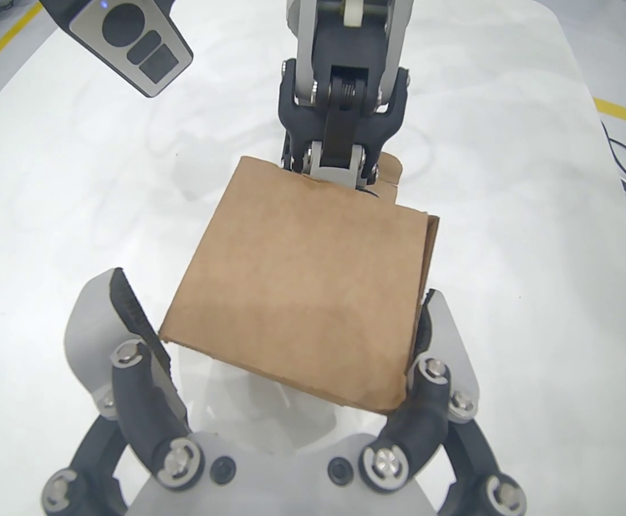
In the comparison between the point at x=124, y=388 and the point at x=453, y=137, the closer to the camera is the point at x=124, y=388.
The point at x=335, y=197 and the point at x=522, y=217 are 19.5 cm apart.
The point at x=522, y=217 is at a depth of 22.7 cm.
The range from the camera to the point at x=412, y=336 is 9.5 cm.
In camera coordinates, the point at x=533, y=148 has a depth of 26.1 cm.
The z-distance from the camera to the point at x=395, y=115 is 10.4 cm.
